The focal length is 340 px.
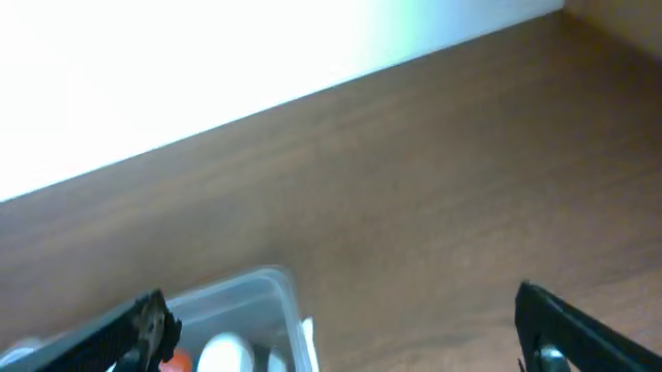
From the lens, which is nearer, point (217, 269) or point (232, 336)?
point (232, 336)

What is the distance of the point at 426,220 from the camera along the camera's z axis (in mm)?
372

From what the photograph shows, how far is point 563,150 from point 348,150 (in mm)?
260

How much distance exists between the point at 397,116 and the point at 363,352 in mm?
318

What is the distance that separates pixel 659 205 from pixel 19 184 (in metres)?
0.847

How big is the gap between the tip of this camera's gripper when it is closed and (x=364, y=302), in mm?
251

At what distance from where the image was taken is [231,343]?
0.212 meters

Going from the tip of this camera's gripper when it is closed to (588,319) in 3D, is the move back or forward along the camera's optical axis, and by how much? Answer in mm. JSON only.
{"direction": "back", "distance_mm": 25}

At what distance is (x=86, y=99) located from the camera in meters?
0.466

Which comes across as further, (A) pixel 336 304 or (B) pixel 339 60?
(B) pixel 339 60

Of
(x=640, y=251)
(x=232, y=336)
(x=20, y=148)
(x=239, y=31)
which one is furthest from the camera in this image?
(x=20, y=148)

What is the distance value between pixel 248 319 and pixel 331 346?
80 mm

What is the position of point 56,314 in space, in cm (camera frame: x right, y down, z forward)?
(-31.7, 15.2, 38.7)

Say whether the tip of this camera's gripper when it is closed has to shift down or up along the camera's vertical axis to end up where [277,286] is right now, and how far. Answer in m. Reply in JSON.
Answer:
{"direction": "down", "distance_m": 0.041}

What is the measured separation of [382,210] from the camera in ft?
1.281

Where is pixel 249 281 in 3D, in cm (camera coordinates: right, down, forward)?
(-6.0, 7.4, 25.7)

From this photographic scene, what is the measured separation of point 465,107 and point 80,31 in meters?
0.507

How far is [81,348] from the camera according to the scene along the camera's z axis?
62 millimetres

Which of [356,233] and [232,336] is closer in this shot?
[232,336]

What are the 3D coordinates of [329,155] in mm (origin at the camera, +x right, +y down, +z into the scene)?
(2, -40, 461)

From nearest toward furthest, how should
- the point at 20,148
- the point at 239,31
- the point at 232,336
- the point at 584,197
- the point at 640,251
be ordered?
the point at 232,336, the point at 640,251, the point at 584,197, the point at 239,31, the point at 20,148

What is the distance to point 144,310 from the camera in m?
0.078

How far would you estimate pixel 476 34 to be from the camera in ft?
1.851

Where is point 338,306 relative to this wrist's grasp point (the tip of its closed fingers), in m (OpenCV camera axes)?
(0.011, 0.086, 0.237)

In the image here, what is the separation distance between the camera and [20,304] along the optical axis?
1.333 feet

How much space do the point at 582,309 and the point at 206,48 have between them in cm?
52.0

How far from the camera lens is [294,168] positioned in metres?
0.458
